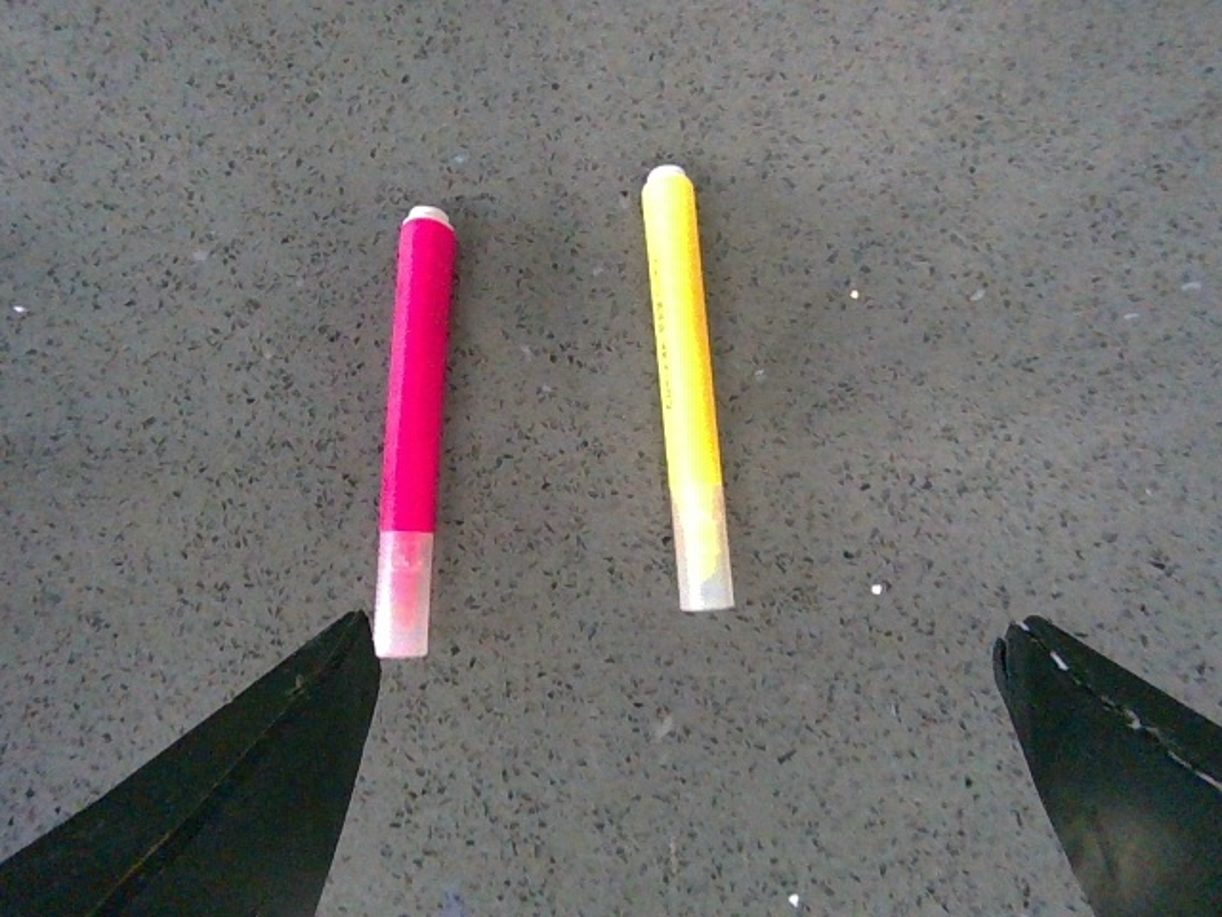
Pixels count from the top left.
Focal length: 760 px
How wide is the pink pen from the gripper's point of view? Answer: Roughly 15mm.
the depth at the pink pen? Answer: About 219mm from the camera.
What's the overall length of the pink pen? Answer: About 128mm, I think.
